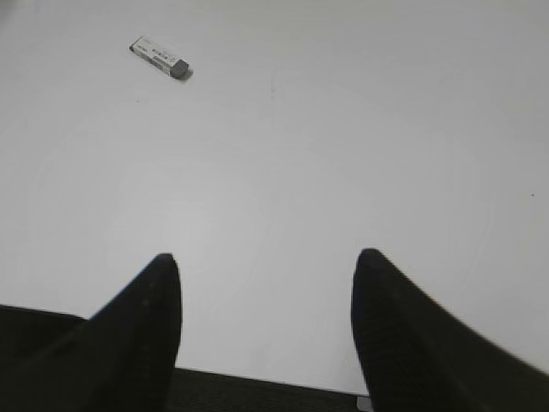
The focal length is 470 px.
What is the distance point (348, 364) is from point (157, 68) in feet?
0.961

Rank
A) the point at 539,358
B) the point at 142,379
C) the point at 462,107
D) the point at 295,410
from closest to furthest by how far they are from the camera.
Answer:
the point at 142,379, the point at 539,358, the point at 462,107, the point at 295,410

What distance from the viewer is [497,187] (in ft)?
1.176

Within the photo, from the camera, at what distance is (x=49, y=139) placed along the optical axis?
389mm

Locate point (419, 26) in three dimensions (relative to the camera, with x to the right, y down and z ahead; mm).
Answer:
(132, -164, 424)

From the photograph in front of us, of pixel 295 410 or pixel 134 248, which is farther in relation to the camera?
pixel 295 410

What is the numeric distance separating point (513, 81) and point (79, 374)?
421 mm

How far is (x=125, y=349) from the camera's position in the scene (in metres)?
0.079

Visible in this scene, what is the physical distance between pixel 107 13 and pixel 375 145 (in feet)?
0.930

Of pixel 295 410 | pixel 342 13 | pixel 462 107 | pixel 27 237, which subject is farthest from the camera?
pixel 295 410

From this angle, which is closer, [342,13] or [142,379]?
[142,379]

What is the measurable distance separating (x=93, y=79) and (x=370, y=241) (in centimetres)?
27.7

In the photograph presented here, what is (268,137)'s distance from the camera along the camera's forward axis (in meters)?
0.383

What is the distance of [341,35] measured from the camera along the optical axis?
1.388 feet

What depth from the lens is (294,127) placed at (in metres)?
0.386

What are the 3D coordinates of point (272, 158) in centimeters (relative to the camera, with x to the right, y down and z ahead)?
(-0.2, -3.8, 37.5)

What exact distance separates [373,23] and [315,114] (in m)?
0.114

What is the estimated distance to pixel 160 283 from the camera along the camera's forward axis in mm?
100

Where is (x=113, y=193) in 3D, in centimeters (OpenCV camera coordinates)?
(-12.6, -1.0, 36.7)

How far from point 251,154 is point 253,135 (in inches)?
0.72

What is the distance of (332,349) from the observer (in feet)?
1.038

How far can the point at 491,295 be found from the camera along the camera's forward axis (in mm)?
327
